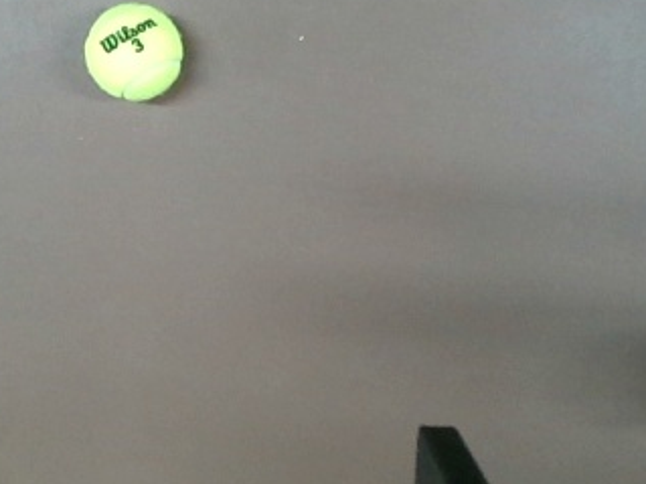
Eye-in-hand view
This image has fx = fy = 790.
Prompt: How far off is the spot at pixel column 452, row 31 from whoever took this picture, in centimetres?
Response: 59.2 cm

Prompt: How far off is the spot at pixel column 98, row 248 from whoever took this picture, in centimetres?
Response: 59.7 cm

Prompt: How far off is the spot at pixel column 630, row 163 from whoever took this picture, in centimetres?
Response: 62.8 cm

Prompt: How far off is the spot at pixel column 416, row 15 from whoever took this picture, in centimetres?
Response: 58.7 cm

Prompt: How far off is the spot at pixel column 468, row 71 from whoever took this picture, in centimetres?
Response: 60.0 cm

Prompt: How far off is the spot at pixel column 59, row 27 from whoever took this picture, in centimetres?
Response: 56.0 cm

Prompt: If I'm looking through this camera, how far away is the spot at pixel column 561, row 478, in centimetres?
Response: 67.5 cm

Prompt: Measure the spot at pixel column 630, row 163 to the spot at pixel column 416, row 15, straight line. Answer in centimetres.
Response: 20.2 cm

